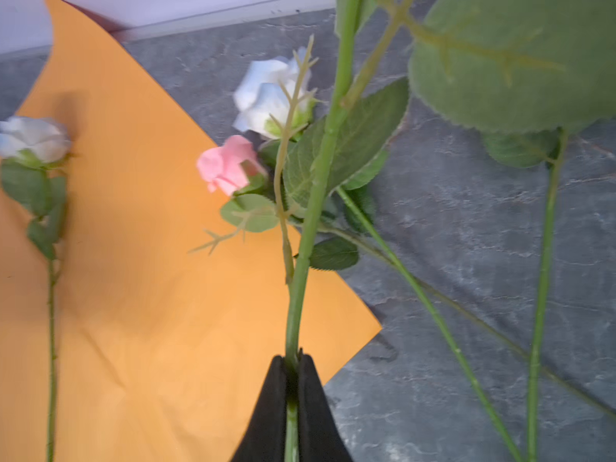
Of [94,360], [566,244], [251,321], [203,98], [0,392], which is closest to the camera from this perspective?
[566,244]

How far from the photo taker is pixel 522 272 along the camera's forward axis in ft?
0.70

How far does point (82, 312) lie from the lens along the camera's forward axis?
324 mm

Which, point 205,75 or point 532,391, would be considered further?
point 205,75

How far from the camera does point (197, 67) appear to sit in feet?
0.97

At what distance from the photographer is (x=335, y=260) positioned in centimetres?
22.6

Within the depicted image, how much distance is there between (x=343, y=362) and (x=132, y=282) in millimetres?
260

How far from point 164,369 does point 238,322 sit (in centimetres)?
10.8

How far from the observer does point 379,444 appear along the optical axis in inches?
9.24

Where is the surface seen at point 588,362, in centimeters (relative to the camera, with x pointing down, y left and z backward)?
(8.8, -20.0, -20.4)

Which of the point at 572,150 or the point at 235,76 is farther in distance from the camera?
the point at 235,76

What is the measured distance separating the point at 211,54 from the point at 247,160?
15.8 cm

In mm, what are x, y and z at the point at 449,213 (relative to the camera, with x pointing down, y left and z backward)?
(-14, -117, -227)

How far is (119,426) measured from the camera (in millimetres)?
302

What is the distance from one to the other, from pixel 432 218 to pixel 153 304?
307 mm

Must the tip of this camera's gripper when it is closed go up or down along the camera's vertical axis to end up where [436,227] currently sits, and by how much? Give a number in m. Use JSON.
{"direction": "up", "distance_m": 0.050}

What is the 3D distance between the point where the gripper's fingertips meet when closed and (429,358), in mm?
178

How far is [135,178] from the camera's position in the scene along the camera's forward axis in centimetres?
30.9

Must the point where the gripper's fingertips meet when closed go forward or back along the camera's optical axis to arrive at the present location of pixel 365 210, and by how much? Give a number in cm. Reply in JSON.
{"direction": "forward", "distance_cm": 13.6}

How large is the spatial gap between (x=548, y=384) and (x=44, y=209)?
55.5 cm

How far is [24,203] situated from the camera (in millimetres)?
315

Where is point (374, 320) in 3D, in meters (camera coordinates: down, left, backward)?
(0.074, -0.058, -0.237)

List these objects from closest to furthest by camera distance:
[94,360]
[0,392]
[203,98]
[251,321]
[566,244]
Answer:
[566,244], [251,321], [203,98], [94,360], [0,392]

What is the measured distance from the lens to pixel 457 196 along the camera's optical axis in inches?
8.91

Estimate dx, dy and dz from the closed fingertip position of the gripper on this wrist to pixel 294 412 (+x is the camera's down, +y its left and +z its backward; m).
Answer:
(0.005, -0.004, 0.013)

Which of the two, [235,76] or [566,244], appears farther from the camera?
[235,76]

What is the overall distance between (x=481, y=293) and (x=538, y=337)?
4.5 cm
